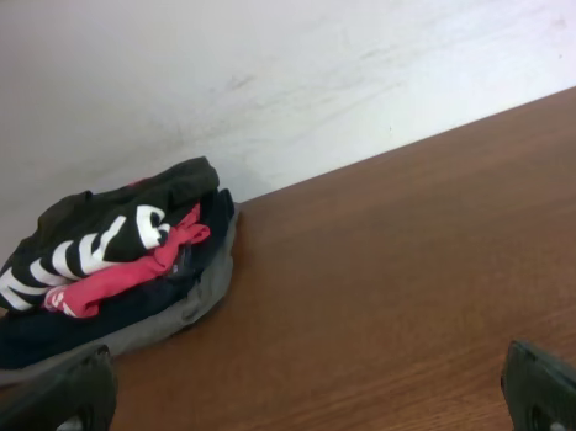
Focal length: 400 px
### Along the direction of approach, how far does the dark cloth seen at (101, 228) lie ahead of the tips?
295 mm

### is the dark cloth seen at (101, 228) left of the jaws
yes

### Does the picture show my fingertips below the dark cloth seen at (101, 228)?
yes

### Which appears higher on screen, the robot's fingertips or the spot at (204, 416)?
the robot's fingertips

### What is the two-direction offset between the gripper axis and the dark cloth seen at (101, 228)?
left 216 mm / down 113 mm

